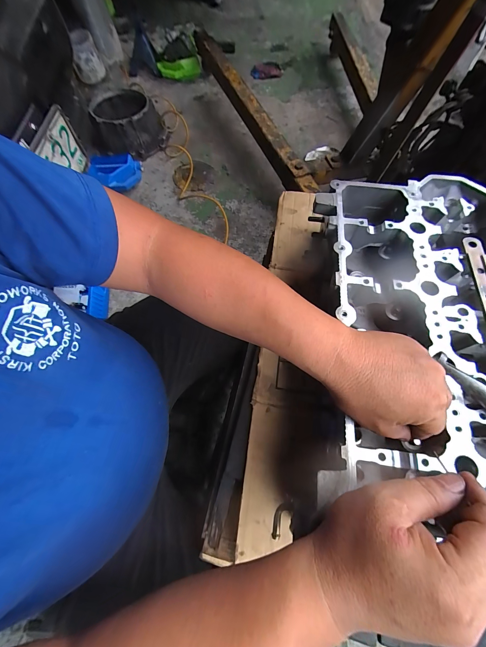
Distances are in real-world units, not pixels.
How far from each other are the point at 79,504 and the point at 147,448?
9.2 centimetres

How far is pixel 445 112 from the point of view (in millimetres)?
685

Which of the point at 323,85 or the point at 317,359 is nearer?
the point at 317,359

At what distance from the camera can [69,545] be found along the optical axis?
0.222 metres

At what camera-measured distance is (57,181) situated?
208 mm

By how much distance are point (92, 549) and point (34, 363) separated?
0.620 ft

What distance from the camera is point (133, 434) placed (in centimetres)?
29.9

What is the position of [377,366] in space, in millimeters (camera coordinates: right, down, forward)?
(112, 36, 218)

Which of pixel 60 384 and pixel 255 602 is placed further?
pixel 60 384

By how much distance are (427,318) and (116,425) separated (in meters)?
0.365

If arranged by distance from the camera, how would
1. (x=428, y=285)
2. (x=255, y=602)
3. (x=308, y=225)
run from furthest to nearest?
(x=308, y=225)
(x=428, y=285)
(x=255, y=602)

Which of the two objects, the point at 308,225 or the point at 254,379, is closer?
the point at 254,379

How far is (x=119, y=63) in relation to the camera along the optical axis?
4.261ft

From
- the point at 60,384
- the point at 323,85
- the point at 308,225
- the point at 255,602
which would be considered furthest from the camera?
the point at 323,85

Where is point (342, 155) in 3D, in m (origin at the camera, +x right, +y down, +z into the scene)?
(0.375, -0.636, 0.985)

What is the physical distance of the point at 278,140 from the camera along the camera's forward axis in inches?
39.38

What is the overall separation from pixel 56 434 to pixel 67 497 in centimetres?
5.4

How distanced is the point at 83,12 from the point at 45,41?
0.669m

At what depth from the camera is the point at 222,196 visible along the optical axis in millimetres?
1106

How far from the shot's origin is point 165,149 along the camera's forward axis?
45.10 inches

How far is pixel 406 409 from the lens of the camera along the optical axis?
8.17 inches

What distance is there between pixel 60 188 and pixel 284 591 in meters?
0.337

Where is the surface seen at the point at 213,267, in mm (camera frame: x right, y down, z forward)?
(-27, -53, 246)
